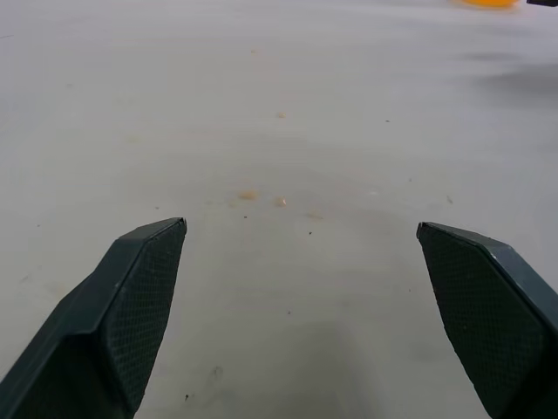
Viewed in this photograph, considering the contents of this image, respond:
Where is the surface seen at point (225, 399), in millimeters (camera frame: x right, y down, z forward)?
(-12, 47, 86)

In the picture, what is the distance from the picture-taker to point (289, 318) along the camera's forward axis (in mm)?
103

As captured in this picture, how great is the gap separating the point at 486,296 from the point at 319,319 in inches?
1.85

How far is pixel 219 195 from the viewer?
0.15 m

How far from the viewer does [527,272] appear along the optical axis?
0.07m

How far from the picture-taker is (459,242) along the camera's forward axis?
81 millimetres

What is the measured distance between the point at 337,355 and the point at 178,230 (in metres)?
0.06

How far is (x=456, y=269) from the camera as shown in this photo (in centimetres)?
8.2

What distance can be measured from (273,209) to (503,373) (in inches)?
3.82

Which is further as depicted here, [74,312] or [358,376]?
[358,376]

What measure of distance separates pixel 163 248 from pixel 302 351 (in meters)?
0.05

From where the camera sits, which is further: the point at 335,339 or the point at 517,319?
the point at 335,339

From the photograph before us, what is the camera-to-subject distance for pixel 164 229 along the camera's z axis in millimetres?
86

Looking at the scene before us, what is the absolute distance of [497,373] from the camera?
67mm

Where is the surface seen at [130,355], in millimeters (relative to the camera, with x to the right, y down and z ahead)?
(-27, 27, 64)

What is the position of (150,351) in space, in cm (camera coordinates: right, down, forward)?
(-2.6, 3.0, 7.4)

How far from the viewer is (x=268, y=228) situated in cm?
13.7

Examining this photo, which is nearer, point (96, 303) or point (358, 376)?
point (96, 303)

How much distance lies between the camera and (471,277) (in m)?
0.08

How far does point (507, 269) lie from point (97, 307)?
0.08 meters

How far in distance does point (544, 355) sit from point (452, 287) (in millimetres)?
28
